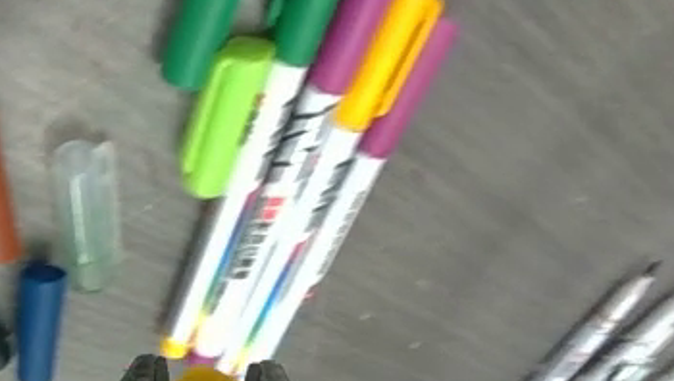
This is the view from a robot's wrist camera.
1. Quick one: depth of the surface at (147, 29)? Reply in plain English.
The camera's distance to the surface at (147, 29) comes out to 19.2 cm.
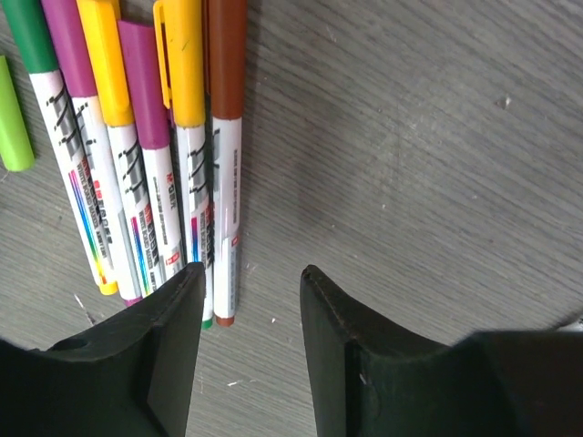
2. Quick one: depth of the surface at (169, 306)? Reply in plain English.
The camera's distance to the surface at (169, 306) comes out to 9.5 cm.
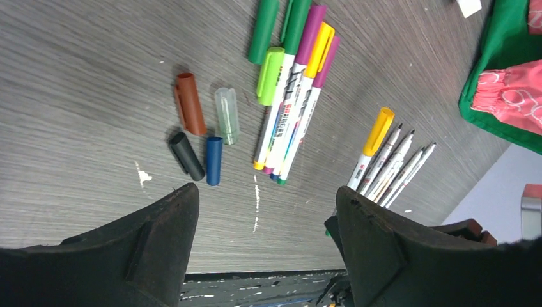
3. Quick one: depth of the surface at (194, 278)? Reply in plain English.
The camera's distance to the surface at (194, 278) comes out to 29.3 cm.
